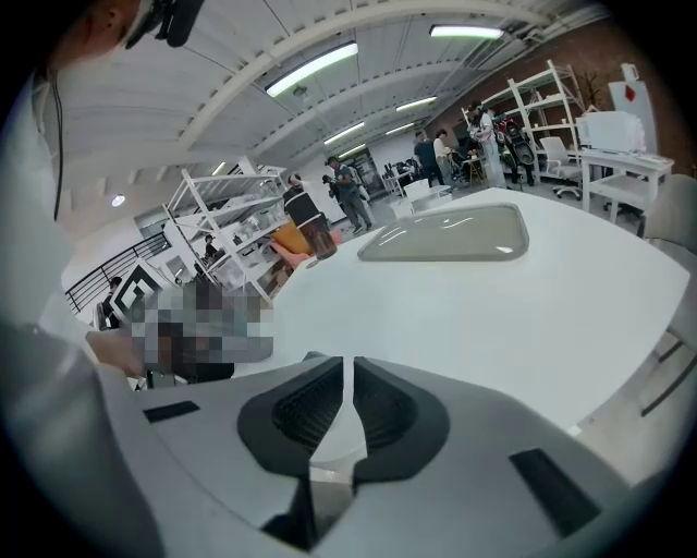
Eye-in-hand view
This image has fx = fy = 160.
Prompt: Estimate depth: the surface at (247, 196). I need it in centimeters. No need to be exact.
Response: The distance between the lens and the surface at (247, 196) is 226 cm.

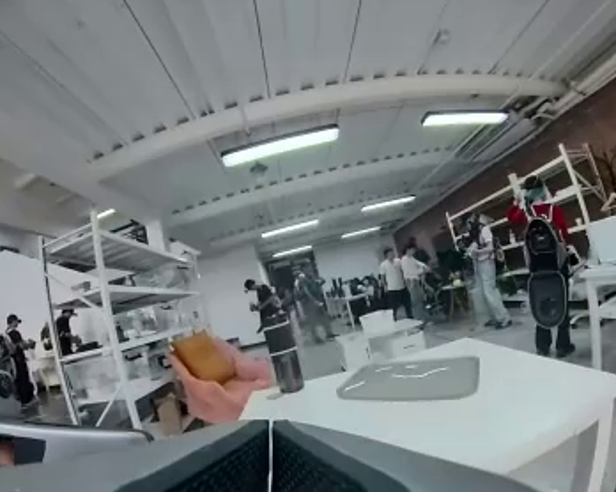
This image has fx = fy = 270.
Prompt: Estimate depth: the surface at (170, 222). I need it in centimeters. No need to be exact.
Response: The distance between the lens and the surface at (170, 222) is 417 cm.

